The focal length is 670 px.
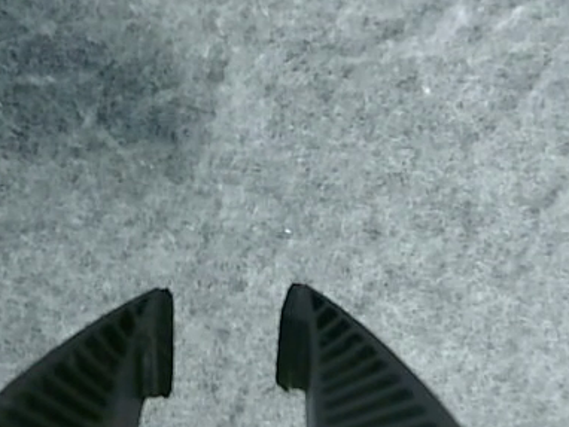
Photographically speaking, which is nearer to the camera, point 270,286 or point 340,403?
point 340,403

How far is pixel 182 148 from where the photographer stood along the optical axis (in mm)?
171

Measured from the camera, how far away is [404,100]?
6.68 inches

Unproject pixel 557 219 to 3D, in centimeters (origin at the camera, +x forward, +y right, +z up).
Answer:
(17.6, 6.8, -0.1)

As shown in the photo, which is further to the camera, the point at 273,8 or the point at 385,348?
the point at 273,8

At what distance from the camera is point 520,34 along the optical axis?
168mm

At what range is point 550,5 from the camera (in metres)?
0.17

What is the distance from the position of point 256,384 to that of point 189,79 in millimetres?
82

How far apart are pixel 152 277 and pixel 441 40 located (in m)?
0.09

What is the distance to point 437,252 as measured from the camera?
0.582 ft

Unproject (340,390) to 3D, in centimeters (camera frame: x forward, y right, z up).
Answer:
(10.0, 0.8, -2.5)

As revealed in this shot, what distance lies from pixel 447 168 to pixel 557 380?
63 millimetres

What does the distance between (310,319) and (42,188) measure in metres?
0.09

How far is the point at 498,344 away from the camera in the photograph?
0.598 feet

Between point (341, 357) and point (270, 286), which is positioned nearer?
point (341, 357)

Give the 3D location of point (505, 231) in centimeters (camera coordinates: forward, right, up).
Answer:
(17.7, 5.6, -0.4)

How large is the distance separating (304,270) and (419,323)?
0.108 ft

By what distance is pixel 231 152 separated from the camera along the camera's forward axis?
171mm

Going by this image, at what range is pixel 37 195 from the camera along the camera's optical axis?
17.1 cm

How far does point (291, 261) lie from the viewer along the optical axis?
17.7 centimetres
